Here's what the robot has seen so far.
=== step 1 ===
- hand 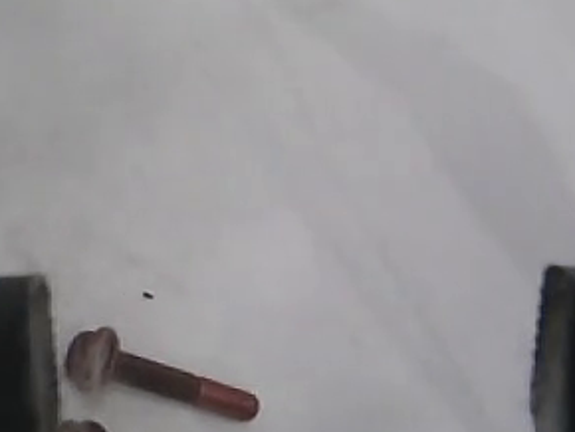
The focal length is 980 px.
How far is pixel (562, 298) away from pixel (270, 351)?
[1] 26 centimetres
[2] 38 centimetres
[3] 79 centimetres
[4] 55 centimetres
[1]
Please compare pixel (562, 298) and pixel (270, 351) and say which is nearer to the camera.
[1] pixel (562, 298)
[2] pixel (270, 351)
[1]
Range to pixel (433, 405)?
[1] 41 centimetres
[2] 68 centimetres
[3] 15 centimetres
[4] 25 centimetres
[1]
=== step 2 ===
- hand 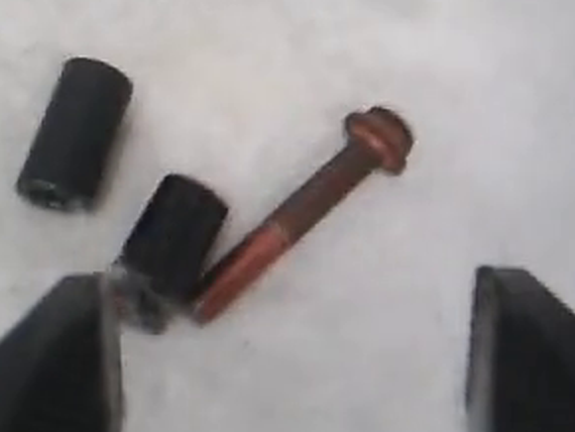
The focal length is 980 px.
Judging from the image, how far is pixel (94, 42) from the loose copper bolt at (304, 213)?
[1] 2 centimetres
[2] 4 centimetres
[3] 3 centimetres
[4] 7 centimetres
[4]
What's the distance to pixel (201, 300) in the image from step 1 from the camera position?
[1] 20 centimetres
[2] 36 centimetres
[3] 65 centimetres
[2]
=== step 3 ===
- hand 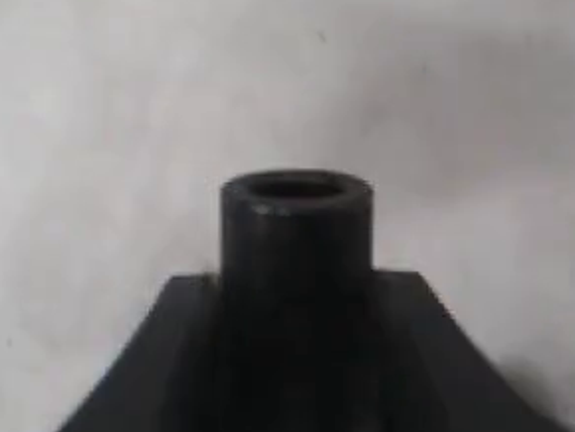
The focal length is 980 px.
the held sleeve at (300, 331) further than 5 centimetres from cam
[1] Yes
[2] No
[1]
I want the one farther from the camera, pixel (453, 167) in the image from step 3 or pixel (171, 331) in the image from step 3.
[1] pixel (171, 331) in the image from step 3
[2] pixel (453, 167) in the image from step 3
[2]
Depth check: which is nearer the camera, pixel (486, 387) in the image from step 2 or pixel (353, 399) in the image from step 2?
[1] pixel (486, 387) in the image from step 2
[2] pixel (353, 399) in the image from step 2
[1]
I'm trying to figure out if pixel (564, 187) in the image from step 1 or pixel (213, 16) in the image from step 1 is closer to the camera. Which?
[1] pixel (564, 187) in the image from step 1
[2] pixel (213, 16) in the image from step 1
[2]
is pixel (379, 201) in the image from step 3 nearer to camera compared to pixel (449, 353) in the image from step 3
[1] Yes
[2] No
[2]
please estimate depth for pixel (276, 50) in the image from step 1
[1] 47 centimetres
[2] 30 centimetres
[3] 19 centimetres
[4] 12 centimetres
[1]
